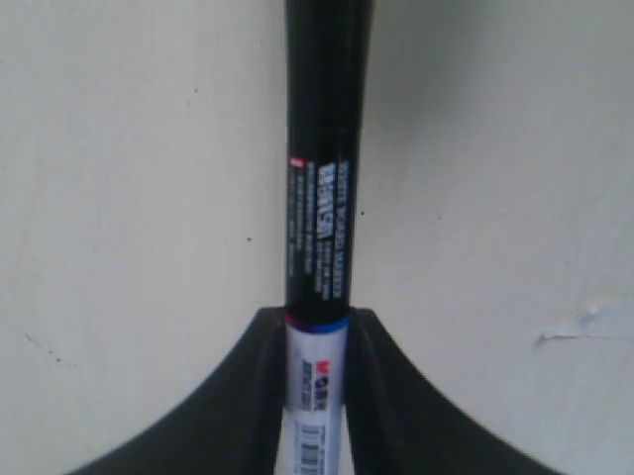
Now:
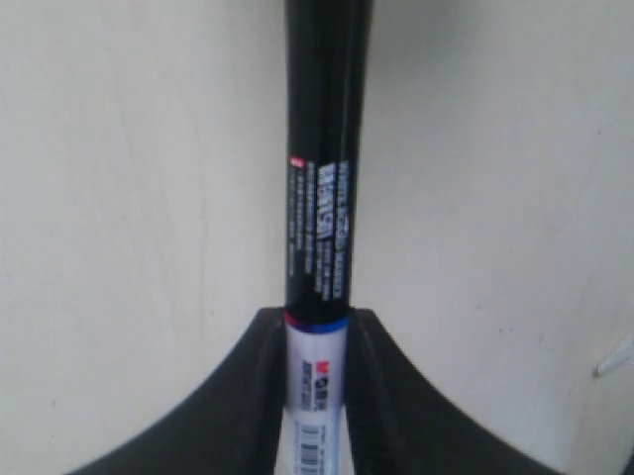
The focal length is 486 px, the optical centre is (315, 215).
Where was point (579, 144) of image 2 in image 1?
out of view
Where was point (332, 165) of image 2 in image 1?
moved
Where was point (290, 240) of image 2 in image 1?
moved
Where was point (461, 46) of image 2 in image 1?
out of view
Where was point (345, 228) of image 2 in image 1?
moved
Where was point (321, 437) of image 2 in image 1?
moved
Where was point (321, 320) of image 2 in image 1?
moved
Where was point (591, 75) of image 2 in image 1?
out of view
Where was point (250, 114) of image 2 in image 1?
out of view
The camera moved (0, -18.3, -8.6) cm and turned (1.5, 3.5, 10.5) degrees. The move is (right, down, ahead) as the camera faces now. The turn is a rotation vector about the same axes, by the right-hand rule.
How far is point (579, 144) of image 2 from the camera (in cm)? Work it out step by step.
Match in image 1: out of view, so can't triangulate
Depth: about 15.3 cm
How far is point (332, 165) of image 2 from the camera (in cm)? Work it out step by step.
Match in image 1: it moved, so can't triangulate
Depth: about 8.5 cm
